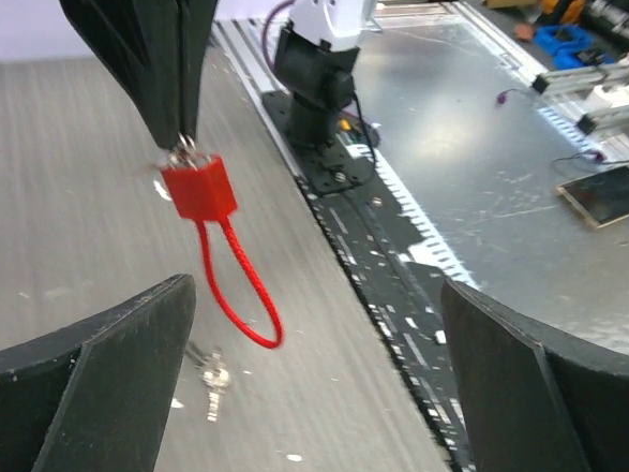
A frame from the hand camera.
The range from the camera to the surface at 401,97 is 0.66 m.
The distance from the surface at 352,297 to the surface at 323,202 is 0.13 m.
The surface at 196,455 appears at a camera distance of 0.32 m.
